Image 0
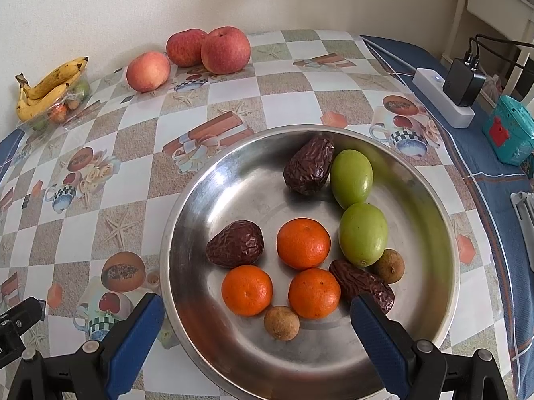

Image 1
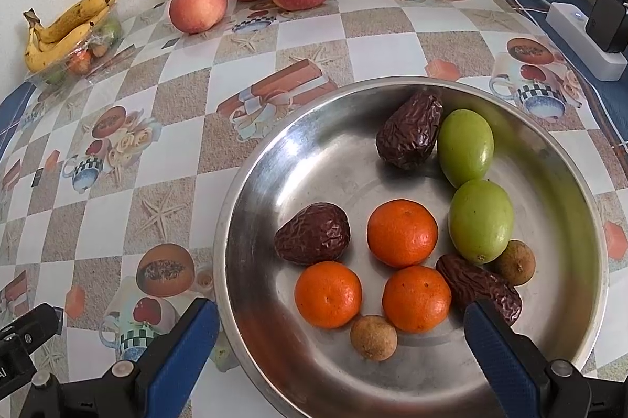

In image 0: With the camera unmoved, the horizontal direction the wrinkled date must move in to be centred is left.
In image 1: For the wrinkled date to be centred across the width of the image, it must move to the left.
